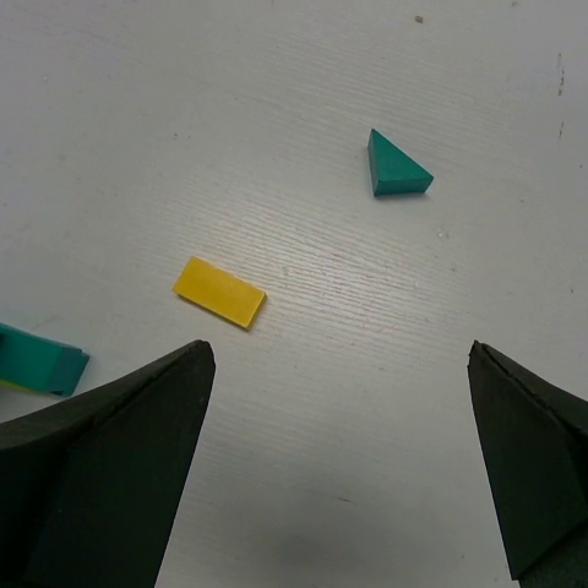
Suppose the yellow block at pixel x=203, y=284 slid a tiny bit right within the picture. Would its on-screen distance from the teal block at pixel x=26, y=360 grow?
Yes

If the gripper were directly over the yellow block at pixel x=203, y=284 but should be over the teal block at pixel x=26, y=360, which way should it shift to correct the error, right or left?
Left

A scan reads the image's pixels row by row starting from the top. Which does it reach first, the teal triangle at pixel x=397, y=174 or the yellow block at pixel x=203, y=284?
The teal triangle

